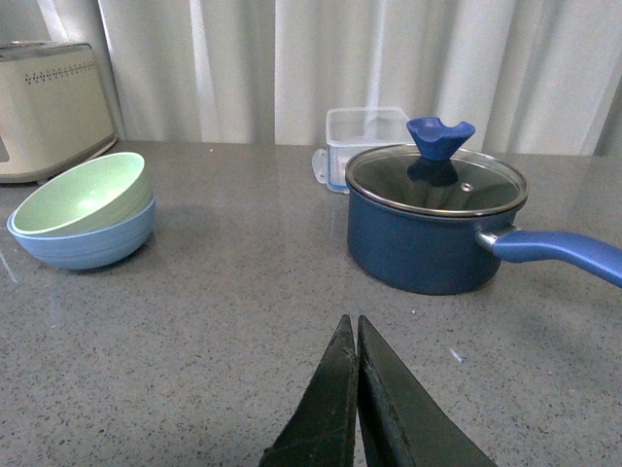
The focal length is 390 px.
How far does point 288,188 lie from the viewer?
0.57 m

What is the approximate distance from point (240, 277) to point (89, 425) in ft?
0.56

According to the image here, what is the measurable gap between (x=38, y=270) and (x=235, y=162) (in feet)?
1.17

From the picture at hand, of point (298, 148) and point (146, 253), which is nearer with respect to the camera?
point (146, 253)

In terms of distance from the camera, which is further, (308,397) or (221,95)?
(221,95)

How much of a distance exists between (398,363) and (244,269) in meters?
0.32

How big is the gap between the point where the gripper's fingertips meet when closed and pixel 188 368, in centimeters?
21.8

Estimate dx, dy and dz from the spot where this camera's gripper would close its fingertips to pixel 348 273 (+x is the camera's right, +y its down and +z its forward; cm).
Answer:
(2.9, 1.3, 28.3)

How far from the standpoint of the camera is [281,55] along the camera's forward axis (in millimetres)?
668

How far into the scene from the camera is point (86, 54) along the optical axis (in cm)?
65.4

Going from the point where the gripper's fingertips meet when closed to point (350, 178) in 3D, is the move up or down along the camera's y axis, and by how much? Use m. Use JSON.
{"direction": "up", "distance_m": 0.079}

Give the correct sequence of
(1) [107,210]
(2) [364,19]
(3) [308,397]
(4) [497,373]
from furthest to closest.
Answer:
(2) [364,19] > (1) [107,210] > (4) [497,373] > (3) [308,397]

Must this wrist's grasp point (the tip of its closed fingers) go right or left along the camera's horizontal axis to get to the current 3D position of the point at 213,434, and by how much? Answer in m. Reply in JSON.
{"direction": "left", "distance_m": 0.068}

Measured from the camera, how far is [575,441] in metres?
0.23

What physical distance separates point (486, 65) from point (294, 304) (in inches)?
21.34

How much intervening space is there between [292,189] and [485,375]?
37.0cm

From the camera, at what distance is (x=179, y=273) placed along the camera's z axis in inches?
15.12

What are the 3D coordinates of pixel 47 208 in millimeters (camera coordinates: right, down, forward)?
(-278, -31, 404)

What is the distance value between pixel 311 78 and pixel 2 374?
1.987 feet

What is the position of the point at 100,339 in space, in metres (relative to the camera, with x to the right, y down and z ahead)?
(-0.169, 0.081, 0.308)

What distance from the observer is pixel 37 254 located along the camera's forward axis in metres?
0.35

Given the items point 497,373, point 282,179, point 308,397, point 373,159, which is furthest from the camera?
point 282,179

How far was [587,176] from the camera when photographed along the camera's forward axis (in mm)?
610

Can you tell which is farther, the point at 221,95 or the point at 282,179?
the point at 221,95

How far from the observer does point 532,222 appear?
480 millimetres

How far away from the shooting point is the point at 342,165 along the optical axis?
1.755 feet

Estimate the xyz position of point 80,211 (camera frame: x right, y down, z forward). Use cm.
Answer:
(-26.2, -3.0, 43.5)
